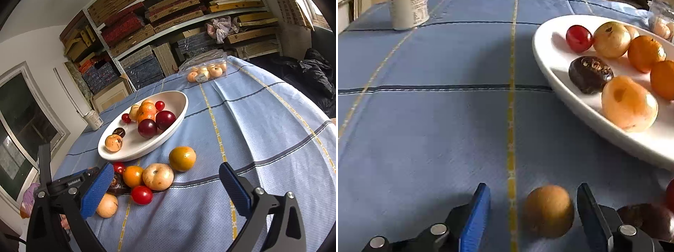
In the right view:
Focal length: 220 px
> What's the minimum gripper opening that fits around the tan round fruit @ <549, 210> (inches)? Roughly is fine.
1 in.
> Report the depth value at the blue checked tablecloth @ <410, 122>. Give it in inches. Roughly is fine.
6 in.
